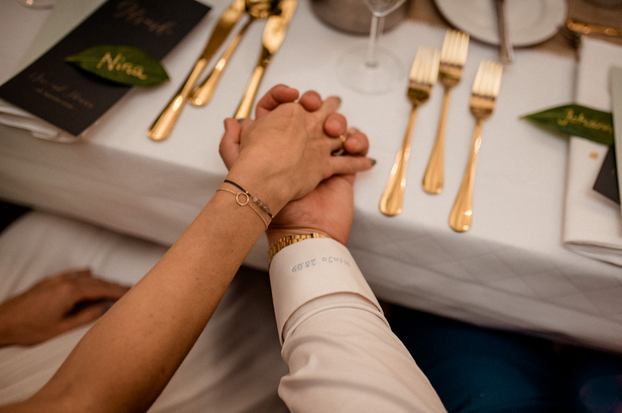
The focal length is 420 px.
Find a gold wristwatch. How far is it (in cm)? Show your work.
Location: (290, 241)
Opposite edges: (268, 250), (327, 235)
Size in pixels = √((327 - 268)² + (250 - 235)²) = 61 px
True size ≈ 5.7 cm
Depth = focal length · true size / size in pixels = 420 · 5.7 / 61 = 39.2 cm
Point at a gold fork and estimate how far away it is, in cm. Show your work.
Location: (480, 113)
Opposite edges: (458, 230), (491, 61)
Size in pixels = √((491 - 458)² + (230 - 61)²) = 172 px
True size ≈ 18.1 cm
Depth = focal length · true size / size in pixels = 420 · 18.1 / 172 = 44.2 cm
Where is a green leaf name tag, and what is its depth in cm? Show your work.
Location: (121, 65)
Opposite edges: (67, 57), (168, 76)
Size in pixels = √((168 - 67)² + (76 - 57)²) = 103 px
True size ≈ 10.7 cm
Depth = focal length · true size / size in pixels = 420 · 10.7 / 103 = 43.6 cm
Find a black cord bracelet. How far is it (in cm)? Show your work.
Location: (252, 198)
Opposite edges: (224, 179), (273, 217)
Size in pixels = √((273 - 224)² + (217 - 179)²) = 62 px
True size ≈ 5.3 cm
Depth = focal length · true size / size in pixels = 420 · 5.3 / 62 = 35.9 cm
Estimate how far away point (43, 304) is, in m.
0.44
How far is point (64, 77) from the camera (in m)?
0.42
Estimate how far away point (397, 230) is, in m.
0.39
